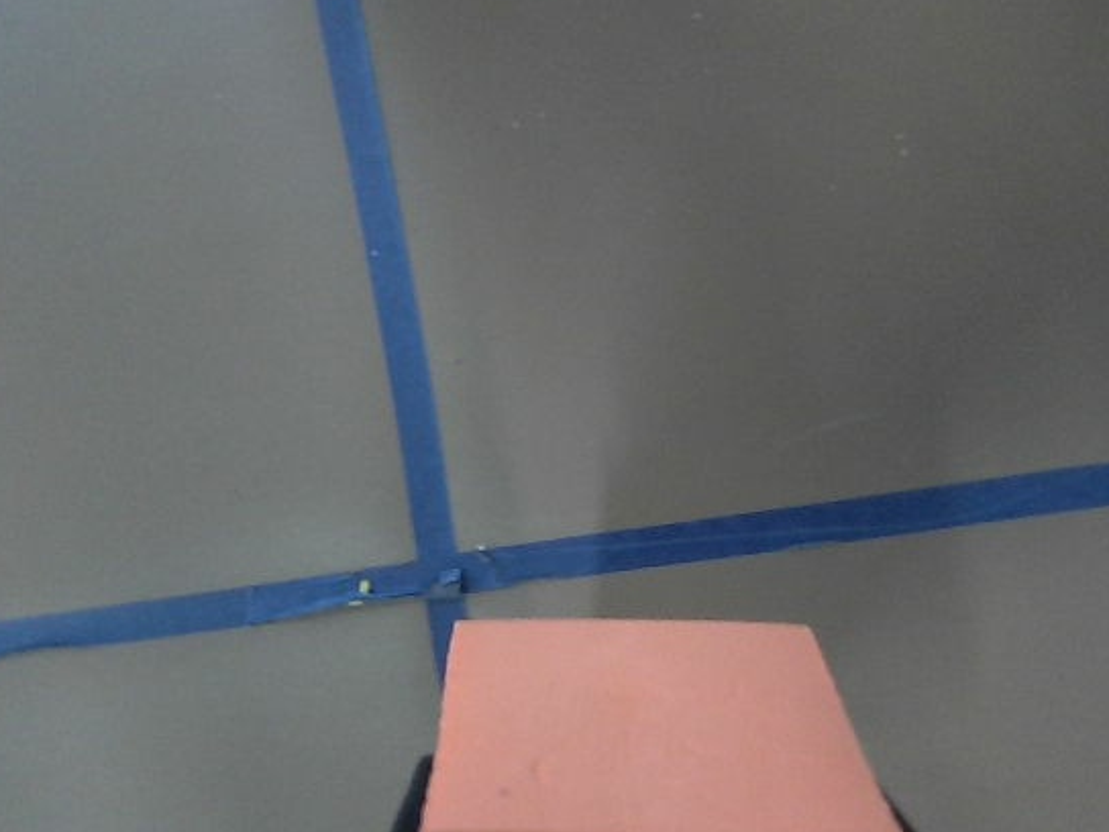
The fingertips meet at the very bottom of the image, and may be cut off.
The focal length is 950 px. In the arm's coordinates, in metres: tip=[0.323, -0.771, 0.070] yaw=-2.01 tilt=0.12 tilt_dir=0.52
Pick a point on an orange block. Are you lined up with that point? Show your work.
Orange block: pixel (649, 782)
Spot straight below the gripper: (635, 801)
Error right in the picture ≈ 0.004 m
Error up in the picture ≈ 0.017 m
Picture right, in the arm's axes = (cos(yaw), sin(yaw)) = (cos(-2.01), sin(-2.01)) = (-0.425, -0.905)
Picture up, in the arm's axes = (-sin(yaw), cos(yaw)) = (0.905, -0.425)
Move = error right × picture right + error up × picture up = 0.004 × (-0.425, -0.905) + 0.017 × (0.905, -0.425) = (0.014, -0.011) m
Target = tip + move = (0.323, -0.771) + (0.014, -0.011) = (0.337, -0.782) m
Distance to move = √(0.014² + (-0.011)²) = 0.018 m
Lined up (within 0.02 m)? 0.018 < 0.02, so yes
